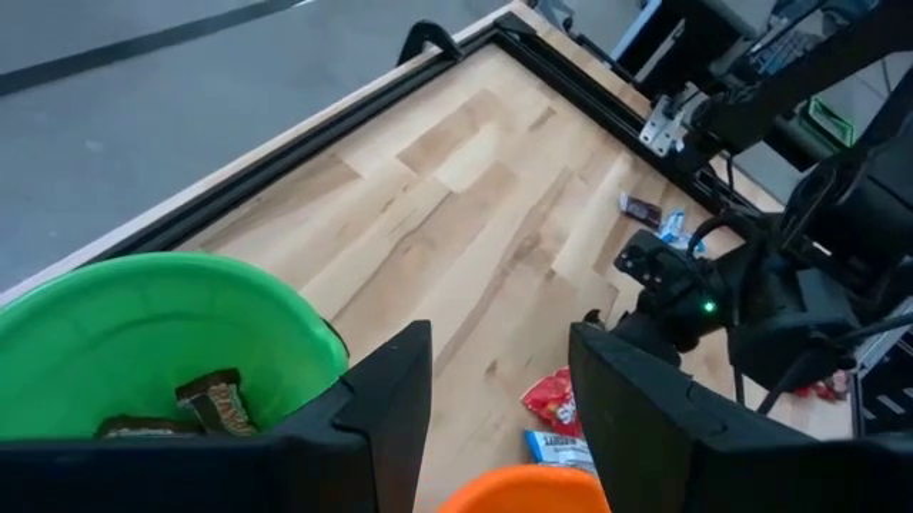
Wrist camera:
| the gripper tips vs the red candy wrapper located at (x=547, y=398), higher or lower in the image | higher |
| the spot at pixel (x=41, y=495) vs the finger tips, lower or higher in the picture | lower |
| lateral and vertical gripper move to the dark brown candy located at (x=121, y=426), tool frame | left: 0.219 m; down: 0.137 m |
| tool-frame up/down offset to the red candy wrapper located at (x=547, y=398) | down: 0.214 m |
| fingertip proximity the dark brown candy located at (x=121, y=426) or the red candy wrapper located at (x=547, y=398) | the dark brown candy |
